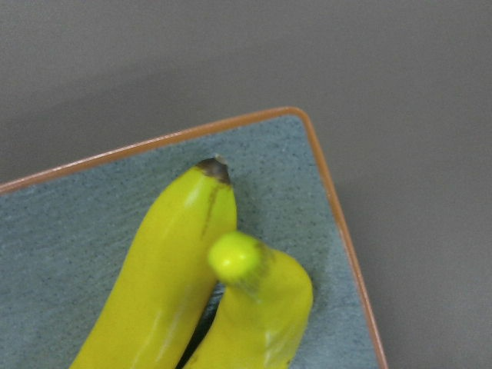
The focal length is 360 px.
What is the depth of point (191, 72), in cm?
20.8
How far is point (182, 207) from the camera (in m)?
0.135
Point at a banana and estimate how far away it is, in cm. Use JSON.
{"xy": [142, 330], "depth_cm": 13.7}
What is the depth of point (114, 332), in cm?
14.0
